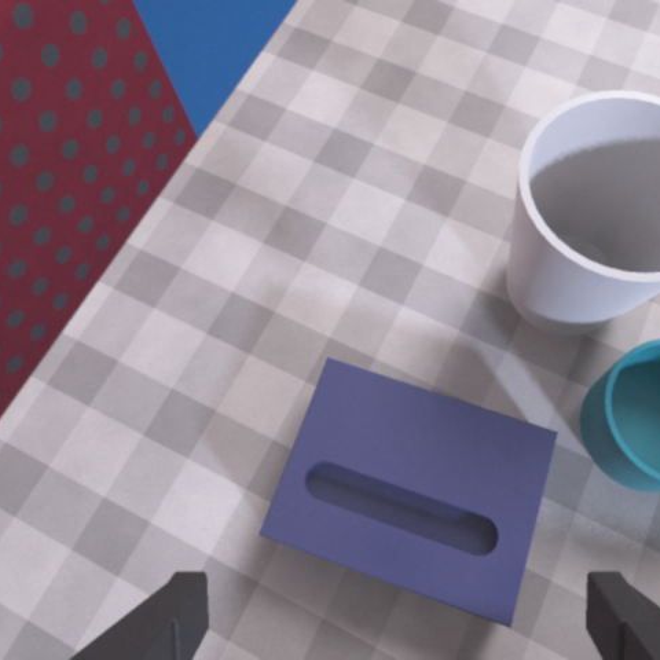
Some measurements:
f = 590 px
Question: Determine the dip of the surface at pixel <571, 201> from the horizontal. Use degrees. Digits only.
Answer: 82

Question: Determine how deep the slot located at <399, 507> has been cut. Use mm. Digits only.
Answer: 7

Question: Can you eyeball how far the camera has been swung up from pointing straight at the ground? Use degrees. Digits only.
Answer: 21

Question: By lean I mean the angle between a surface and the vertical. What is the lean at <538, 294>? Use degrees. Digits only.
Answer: 8

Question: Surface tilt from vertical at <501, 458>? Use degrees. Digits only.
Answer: 90

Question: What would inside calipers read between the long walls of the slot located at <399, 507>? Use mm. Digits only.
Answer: 14

